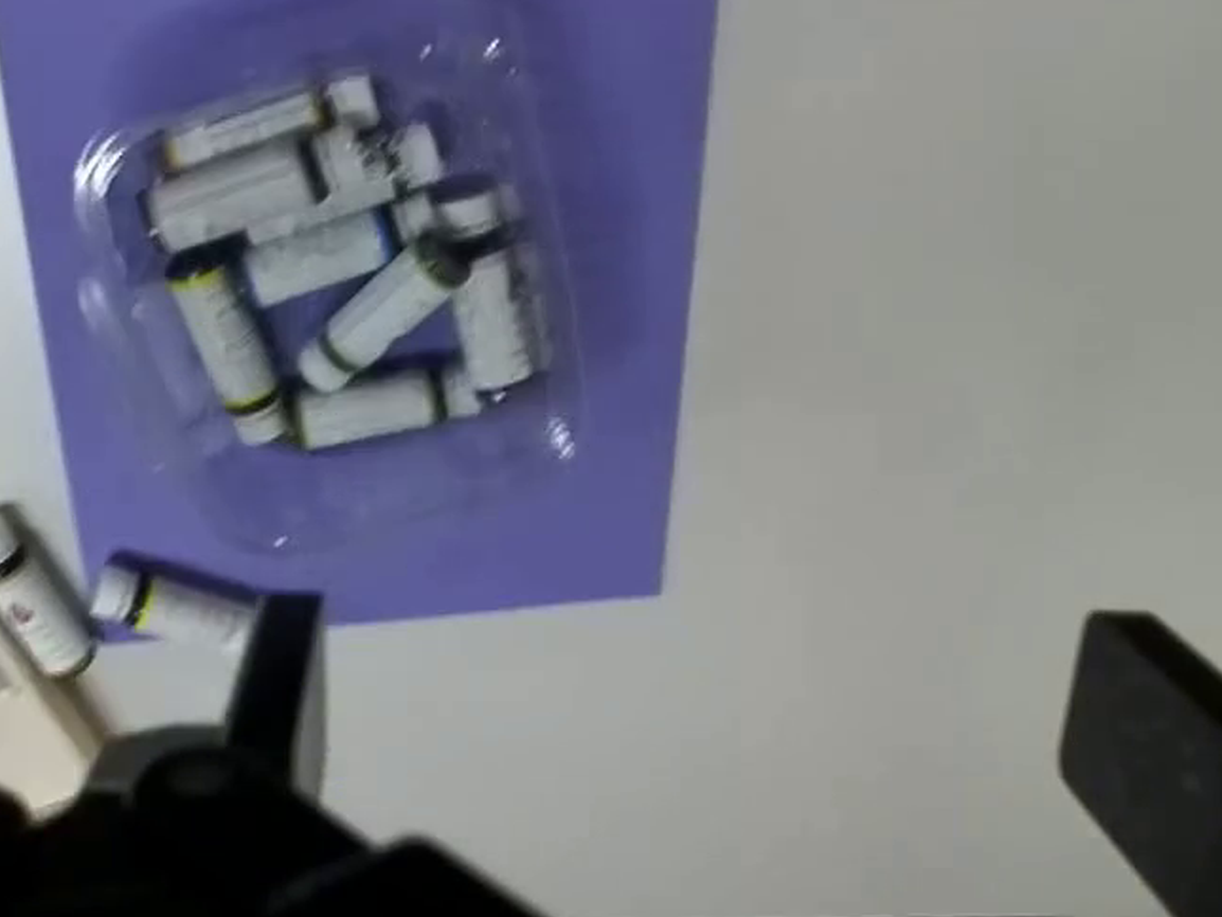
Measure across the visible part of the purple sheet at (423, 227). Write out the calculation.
Actual size ≈ 25.8 cm
Endpoints: (26, 231), (695, 225)
Apparent size = √((695 - 26)² + (231 - 225)²) = 669 px
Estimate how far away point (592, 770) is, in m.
0.708
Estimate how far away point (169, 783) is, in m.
0.113
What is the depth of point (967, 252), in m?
0.580
